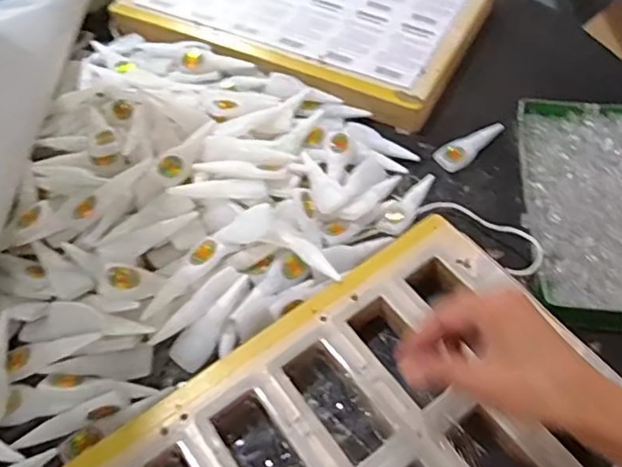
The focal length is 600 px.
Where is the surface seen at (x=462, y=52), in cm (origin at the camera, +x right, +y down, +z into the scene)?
(18.3, -22.0, 70.1)

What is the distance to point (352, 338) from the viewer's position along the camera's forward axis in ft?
1.575

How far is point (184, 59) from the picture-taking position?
697 mm

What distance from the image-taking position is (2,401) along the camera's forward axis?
19.76 inches

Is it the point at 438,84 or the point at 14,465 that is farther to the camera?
the point at 438,84

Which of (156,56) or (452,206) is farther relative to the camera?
(156,56)

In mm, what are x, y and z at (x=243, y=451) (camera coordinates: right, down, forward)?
(-46, 152, 441)

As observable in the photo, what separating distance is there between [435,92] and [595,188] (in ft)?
0.657

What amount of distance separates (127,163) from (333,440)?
328 millimetres

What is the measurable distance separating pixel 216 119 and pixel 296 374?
28.6 centimetres

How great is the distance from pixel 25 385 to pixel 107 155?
21.2 centimetres

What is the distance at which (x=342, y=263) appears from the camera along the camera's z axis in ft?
1.781

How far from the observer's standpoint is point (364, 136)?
63.9 centimetres

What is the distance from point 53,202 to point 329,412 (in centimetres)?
32.1

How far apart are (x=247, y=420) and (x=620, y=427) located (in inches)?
9.97

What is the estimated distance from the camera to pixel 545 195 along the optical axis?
0.562 m

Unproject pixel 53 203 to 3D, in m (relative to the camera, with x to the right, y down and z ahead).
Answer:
(-0.233, -0.028, 0.576)

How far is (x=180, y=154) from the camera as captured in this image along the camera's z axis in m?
0.577

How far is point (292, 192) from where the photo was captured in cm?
56.2

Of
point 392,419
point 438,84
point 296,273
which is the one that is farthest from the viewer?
point 438,84

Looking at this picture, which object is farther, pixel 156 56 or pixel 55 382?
pixel 156 56

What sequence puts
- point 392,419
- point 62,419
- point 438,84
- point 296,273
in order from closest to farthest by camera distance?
point 392,419 < point 62,419 < point 296,273 < point 438,84

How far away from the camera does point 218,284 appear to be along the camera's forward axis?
1.686 ft
